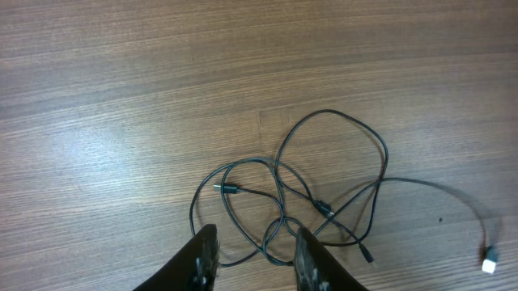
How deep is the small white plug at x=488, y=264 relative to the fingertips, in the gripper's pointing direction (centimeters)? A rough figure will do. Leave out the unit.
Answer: 18
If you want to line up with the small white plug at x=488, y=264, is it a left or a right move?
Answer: right
